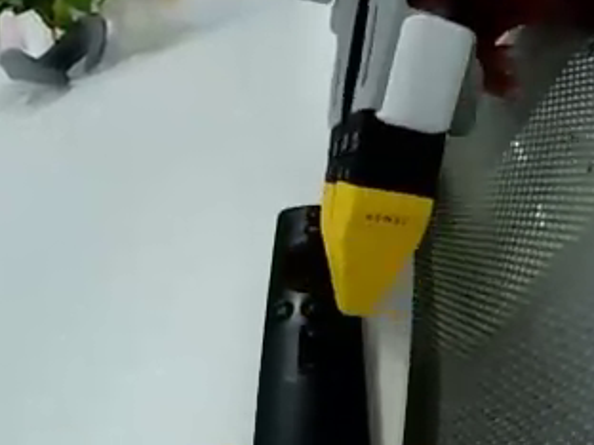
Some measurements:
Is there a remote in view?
Yes
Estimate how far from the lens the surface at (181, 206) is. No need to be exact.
23cm
